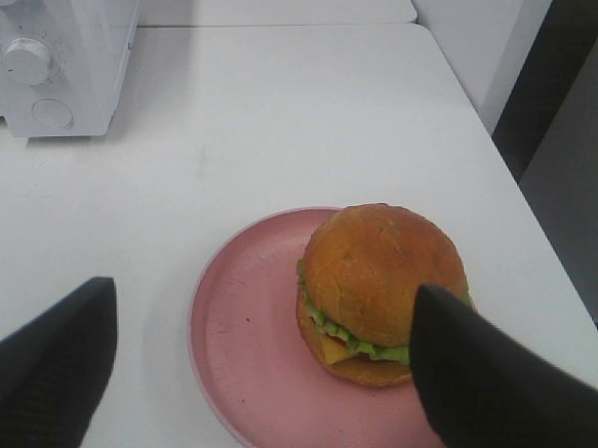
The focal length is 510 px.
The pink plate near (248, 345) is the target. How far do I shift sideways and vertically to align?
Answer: left: 0.5 inches, down: 6.6 inches
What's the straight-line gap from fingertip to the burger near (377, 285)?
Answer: approx. 7.6 inches
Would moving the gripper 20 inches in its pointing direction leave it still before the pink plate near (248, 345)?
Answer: no
